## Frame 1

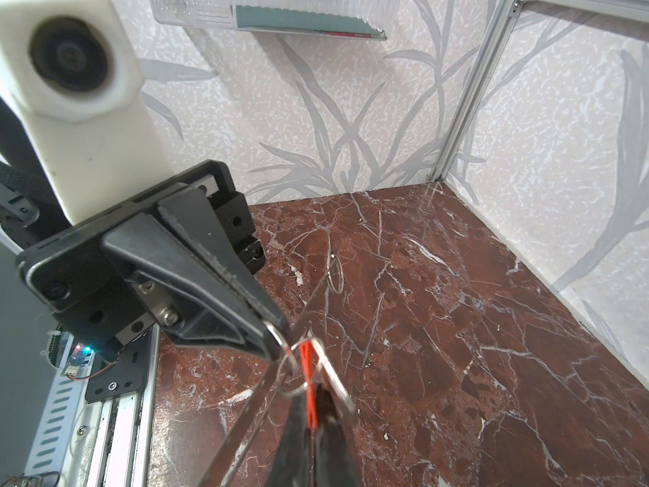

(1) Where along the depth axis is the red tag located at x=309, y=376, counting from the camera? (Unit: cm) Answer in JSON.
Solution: {"result_cm": 9.1}
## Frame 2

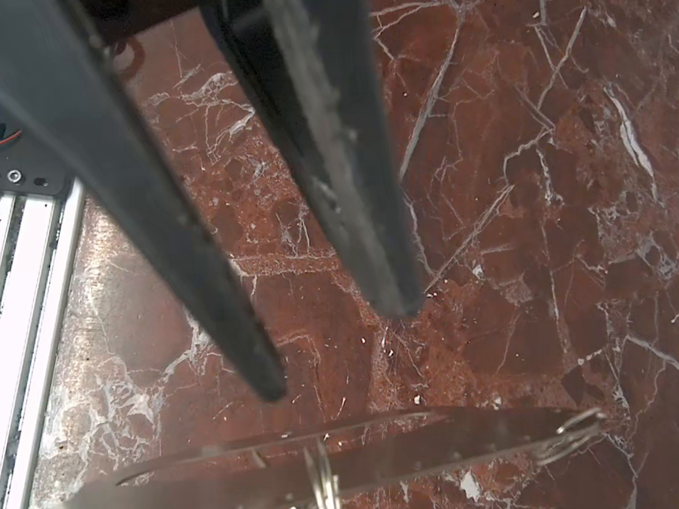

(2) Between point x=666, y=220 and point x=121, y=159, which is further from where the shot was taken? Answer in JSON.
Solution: {"result": "point x=666, y=220"}
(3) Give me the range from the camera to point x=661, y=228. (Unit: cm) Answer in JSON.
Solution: {"result_cm": 48.8}
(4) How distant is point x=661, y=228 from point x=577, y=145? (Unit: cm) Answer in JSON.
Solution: {"result_cm": 11.5}
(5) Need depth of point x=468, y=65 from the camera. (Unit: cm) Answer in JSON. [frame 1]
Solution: {"result_cm": 65.2}
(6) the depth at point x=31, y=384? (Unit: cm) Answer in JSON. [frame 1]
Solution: {"result_cm": 34.7}
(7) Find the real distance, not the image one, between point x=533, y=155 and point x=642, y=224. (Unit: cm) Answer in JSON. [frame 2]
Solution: {"result_cm": 12.8}
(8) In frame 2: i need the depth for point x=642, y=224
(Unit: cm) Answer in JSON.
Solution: {"result_cm": 48.6}
